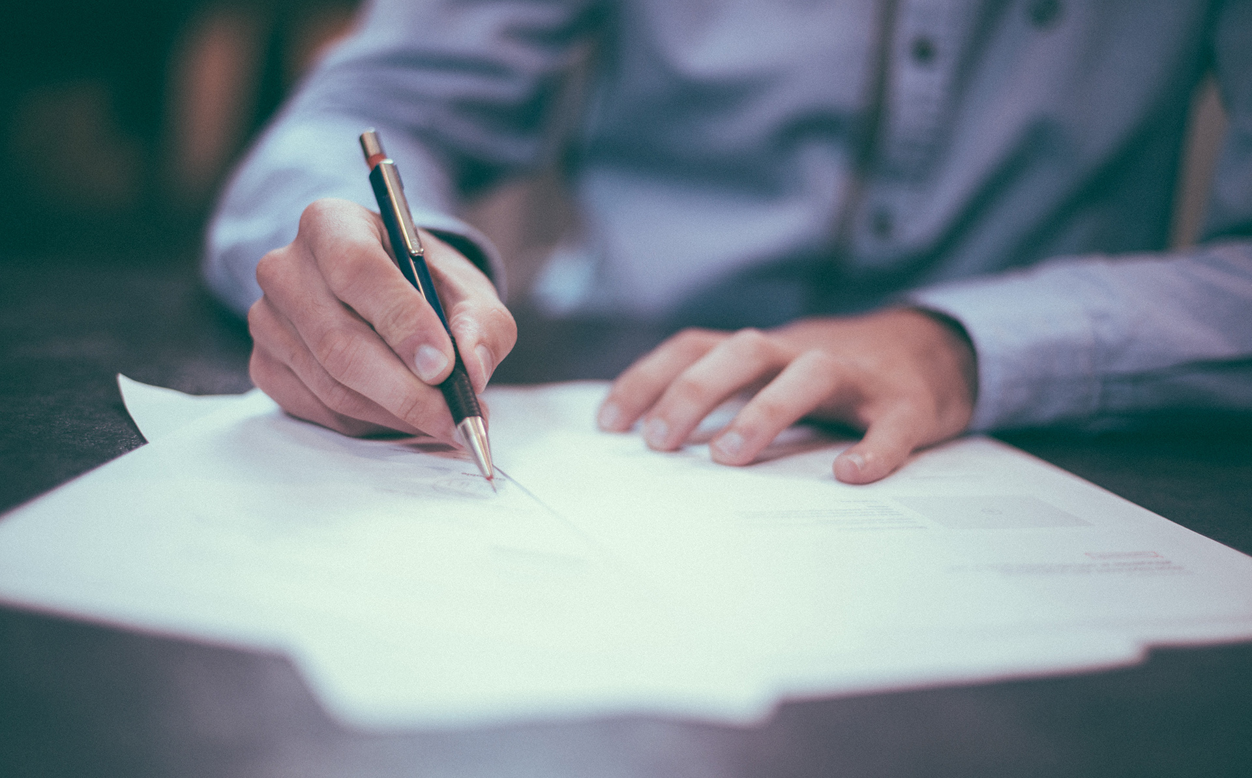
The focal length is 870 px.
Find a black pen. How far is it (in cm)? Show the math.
Pixel: (426, 289)
Endpoints: (368, 129), (493, 482)
Apparent size = √((493 - 368)² + (482 - 129)²) = 374 px
Real size ≈ 12.8 cm
Distance = focal length × real size / apparent size = 870 × 12.8 / 374 = 29.8 cm
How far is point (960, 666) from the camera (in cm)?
19.0
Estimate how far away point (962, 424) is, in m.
0.361
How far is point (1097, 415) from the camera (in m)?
0.389
